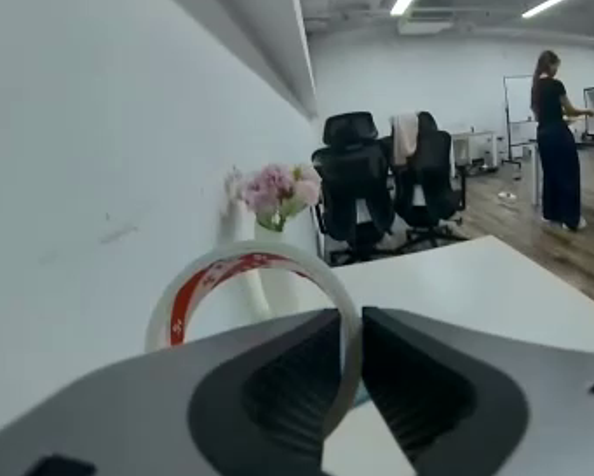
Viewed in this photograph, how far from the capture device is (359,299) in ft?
1.802

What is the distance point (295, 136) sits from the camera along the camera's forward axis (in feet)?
5.445

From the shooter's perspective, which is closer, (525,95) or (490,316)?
(490,316)

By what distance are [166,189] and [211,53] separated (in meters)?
0.316

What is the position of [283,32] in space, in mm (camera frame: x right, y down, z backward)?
(-75, -716, -760)

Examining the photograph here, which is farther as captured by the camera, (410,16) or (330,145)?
(410,16)

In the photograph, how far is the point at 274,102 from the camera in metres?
1.044

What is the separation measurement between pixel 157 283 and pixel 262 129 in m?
0.642

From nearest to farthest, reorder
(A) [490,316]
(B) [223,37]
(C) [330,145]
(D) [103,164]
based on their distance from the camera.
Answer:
(D) [103,164] < (A) [490,316] < (B) [223,37] < (C) [330,145]

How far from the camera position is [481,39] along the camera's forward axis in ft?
11.458

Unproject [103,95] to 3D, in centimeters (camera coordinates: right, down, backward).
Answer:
(-18.1, -11.9, -19.5)

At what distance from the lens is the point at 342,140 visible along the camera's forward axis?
1459mm

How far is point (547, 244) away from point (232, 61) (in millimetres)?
2562

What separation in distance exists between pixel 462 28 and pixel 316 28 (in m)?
2.950

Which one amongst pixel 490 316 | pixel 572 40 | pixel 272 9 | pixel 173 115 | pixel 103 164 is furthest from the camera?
pixel 572 40

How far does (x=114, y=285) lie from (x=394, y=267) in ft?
1.874

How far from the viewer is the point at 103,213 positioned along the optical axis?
0.207 m

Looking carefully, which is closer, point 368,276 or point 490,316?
point 490,316

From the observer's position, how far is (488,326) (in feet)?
1.211

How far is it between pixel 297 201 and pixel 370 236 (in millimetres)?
1387

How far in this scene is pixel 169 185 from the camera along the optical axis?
0.310m

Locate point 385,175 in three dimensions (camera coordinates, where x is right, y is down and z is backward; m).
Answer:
(0.592, -0.413, -1.657)

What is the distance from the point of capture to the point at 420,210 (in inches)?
69.16
